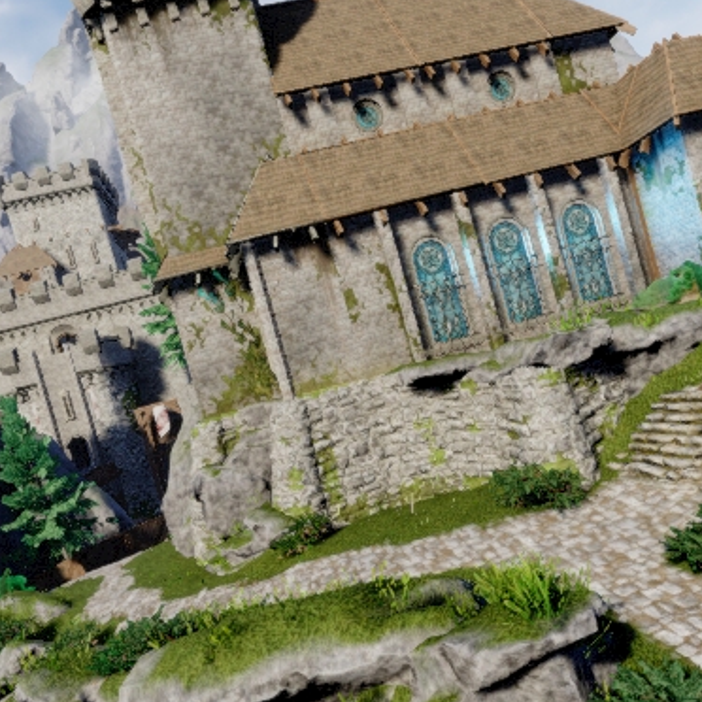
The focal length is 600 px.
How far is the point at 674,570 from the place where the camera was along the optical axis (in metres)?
11.1

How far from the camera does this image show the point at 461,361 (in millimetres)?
19670

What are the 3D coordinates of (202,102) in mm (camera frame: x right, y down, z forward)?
(-5866, -9751, 24373)

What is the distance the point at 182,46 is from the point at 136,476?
39.4m

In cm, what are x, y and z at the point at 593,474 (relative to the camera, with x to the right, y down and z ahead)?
(655, 337, 1623)

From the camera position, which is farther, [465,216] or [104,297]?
[104,297]

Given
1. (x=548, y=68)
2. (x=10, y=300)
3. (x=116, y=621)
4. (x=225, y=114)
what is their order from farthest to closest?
(x=10, y=300), (x=548, y=68), (x=225, y=114), (x=116, y=621)

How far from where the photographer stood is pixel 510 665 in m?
7.67

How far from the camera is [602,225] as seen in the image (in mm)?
23326

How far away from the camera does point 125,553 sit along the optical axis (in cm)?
3330

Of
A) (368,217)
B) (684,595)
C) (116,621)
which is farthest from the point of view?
(368,217)

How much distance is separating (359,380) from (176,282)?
27.4 feet

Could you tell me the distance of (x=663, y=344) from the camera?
18081 millimetres

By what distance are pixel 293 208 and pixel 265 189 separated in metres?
1.50

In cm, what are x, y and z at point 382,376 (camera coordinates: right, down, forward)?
(109, 94, 2141)

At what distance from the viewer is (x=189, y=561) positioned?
2305 centimetres

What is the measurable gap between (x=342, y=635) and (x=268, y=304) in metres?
13.4

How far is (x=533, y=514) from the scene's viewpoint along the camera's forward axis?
15.4m

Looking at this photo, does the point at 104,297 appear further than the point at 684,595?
Yes

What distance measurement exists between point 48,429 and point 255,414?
1465 inches

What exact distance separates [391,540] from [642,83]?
19394 mm

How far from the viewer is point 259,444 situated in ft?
73.5

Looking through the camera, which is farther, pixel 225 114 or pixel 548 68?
pixel 548 68
